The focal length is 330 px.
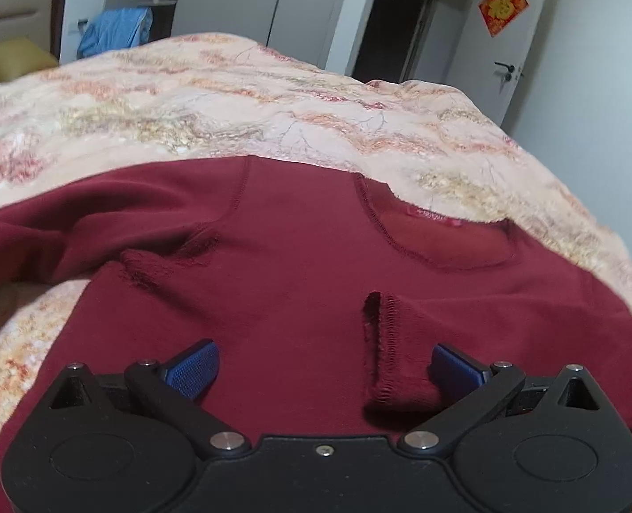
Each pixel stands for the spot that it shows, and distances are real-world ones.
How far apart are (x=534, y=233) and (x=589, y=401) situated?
1.144 feet

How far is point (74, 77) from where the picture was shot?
0.57m

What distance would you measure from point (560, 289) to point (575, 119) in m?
1.98

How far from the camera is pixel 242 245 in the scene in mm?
197

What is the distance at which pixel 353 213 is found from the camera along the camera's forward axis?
0.839 ft

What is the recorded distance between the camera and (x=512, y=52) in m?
1.54

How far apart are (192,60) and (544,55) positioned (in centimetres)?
229.3

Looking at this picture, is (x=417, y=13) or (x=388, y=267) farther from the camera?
(x=417, y=13)

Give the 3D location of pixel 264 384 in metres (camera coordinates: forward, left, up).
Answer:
(0.135, 0.023, -0.055)

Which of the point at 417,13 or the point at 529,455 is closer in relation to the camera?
the point at 529,455

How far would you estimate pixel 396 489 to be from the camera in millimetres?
45

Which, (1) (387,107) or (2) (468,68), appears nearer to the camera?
(1) (387,107)

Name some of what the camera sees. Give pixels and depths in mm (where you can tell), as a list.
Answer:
- floral bed cover (232,107): 478 mm
- yellow pillow (11,60)
- headboard (15,9)
- blue cloth (117,29): 1564 mm
- dark doorway (391,22): 3252 mm
- white door (511,49): 1543 mm

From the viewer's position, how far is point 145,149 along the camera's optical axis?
290mm

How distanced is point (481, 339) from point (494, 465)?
152 millimetres

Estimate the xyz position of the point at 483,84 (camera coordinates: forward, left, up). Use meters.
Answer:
(1.859, -1.148, 1.209)

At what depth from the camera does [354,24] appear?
6.838 ft

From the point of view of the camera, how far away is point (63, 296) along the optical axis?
0.14 metres
